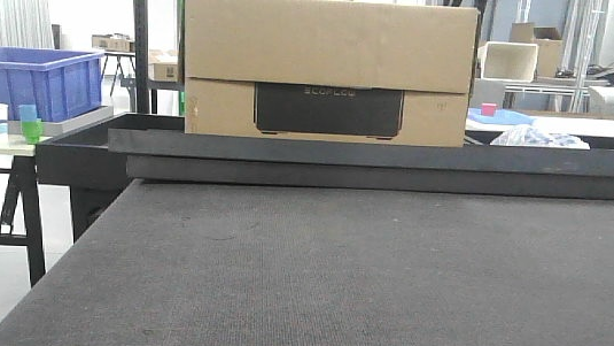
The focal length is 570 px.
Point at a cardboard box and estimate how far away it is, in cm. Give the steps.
Position in the image: (372, 79)
Endpoints: (185, 63), (469, 77)
Size in pixels = √((469 - 185)² + (77 - 63)²) = 284 px
True size ≈ 45.0 cm
Distance from the camera = focal length × true size / size in pixels = 570 × 45.0 / 284 = 90.3 cm
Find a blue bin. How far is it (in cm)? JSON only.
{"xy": [53, 79], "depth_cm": 137.8}
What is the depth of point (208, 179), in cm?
90.8
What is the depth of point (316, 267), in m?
0.610
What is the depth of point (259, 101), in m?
0.899
